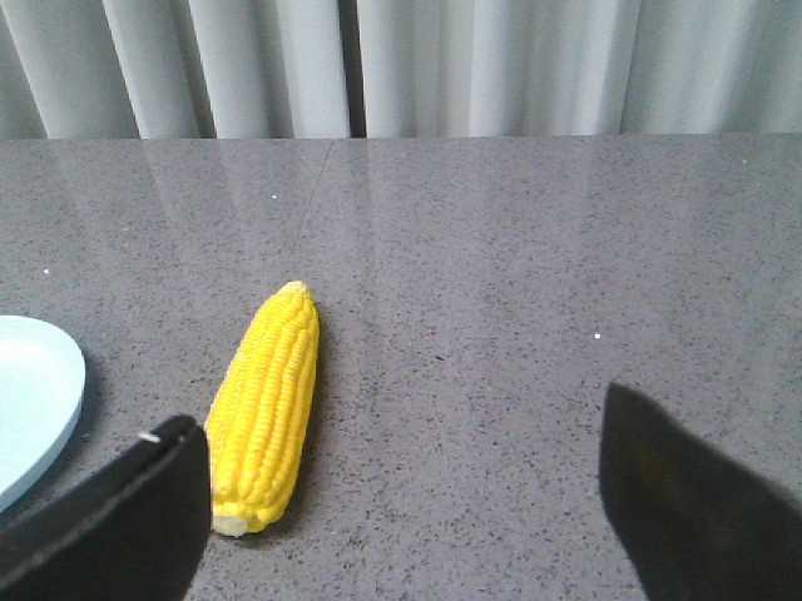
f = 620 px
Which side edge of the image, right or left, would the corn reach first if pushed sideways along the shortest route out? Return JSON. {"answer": "left"}
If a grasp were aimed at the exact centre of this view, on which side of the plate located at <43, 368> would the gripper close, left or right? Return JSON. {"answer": "right"}
